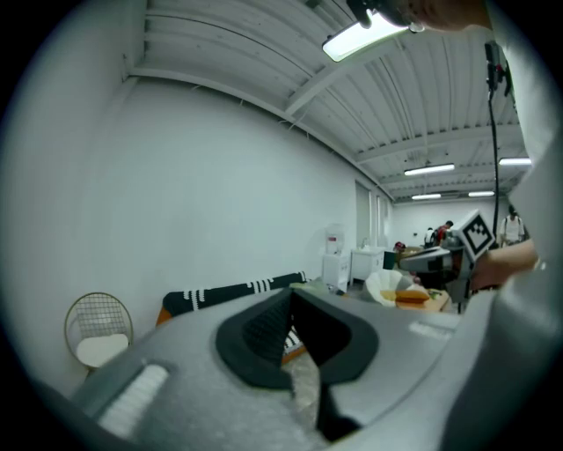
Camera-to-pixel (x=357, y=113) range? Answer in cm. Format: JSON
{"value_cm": 157}

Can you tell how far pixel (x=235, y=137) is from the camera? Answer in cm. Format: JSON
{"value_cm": 139}

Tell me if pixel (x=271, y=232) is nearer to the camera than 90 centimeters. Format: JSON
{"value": false}

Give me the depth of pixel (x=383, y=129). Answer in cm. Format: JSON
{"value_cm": 178}

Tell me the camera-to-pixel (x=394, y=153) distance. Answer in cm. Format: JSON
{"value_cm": 213}

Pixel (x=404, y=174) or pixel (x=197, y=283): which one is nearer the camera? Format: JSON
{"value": "pixel (x=197, y=283)"}

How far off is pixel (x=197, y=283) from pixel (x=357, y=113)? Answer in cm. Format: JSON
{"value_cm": 316}

